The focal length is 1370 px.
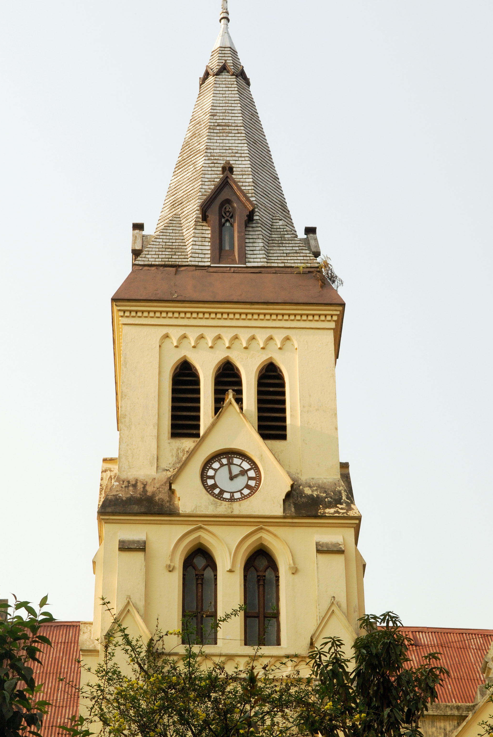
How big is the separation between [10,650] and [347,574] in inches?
481

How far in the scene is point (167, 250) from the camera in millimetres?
34597

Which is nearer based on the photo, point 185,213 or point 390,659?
point 390,659

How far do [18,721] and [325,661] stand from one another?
6530 mm

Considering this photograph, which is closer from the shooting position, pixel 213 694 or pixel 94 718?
pixel 213 694

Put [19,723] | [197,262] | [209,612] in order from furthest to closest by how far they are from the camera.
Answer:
[197,262] > [209,612] > [19,723]

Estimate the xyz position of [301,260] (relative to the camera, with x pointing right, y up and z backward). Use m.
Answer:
(1.38, 2.73, -34.68)

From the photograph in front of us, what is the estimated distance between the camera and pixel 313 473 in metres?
30.9

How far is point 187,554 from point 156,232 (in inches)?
376

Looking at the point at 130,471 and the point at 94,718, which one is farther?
the point at 130,471

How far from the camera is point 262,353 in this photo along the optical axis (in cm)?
3258

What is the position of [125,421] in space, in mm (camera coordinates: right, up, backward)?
(-2754, -1202, -31224)

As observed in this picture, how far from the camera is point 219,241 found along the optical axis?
114 ft

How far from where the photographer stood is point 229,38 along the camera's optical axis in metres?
42.1

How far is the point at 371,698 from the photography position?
2020cm

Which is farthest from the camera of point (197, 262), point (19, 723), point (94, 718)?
point (197, 262)

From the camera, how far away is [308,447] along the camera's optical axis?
31275 mm

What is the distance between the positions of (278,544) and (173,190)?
12.0 meters

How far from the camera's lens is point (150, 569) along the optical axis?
1155 inches

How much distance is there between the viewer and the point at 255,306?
32.8 m

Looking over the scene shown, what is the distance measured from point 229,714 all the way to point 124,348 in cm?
1516

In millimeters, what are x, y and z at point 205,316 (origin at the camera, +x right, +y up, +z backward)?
(-980, 1237, -32813)

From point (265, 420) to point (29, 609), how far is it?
14.0m
